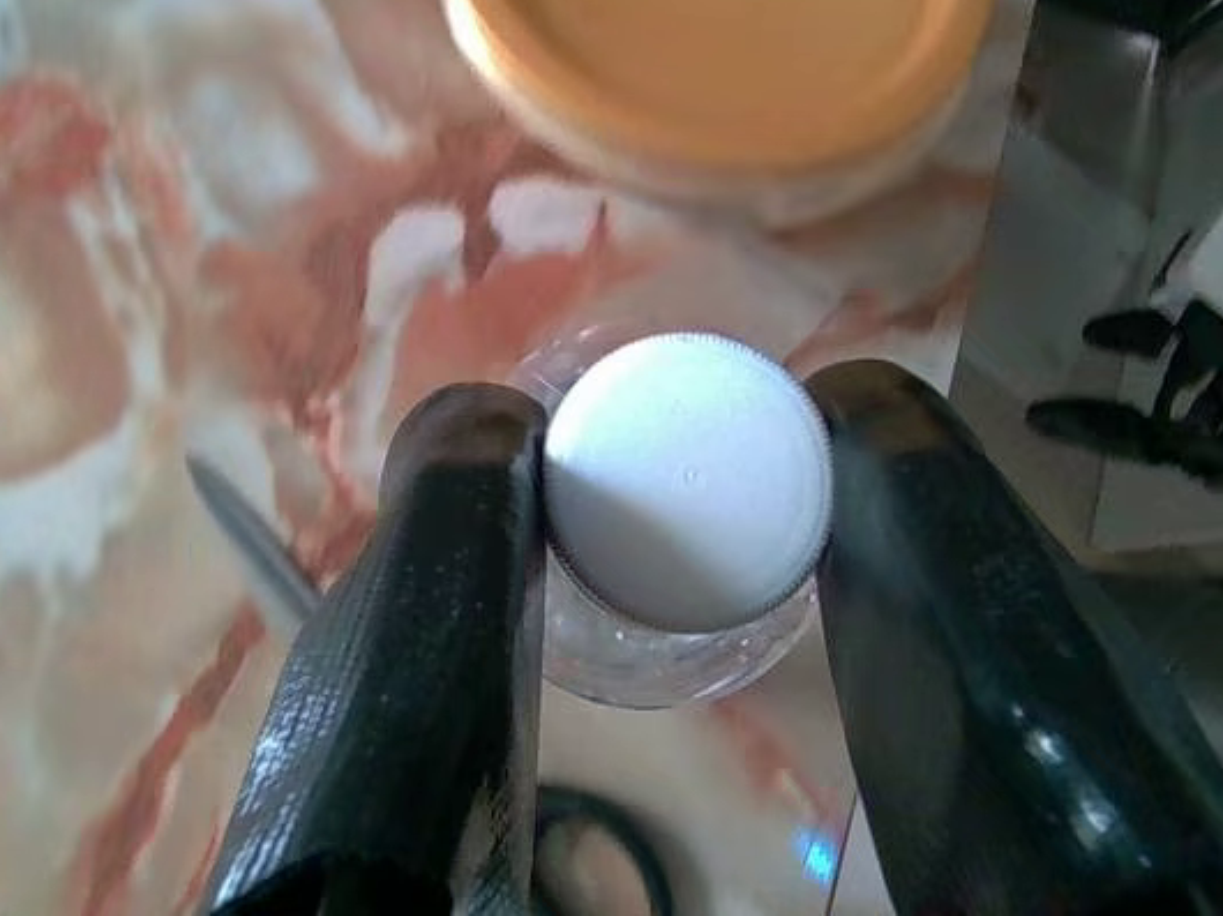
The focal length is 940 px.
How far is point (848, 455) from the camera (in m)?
0.083
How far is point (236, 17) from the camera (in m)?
0.261
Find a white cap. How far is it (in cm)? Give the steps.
Position in the image: (686, 444)
Endpoints: (688, 333), (688, 631)
Span in the image = 631 - 333 = 298 px
Actual span ≈ 2.7 cm
Depth = focal length * actual span / span in the image = 940 * 2.7 / 298 = 8.5 cm
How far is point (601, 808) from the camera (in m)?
0.214
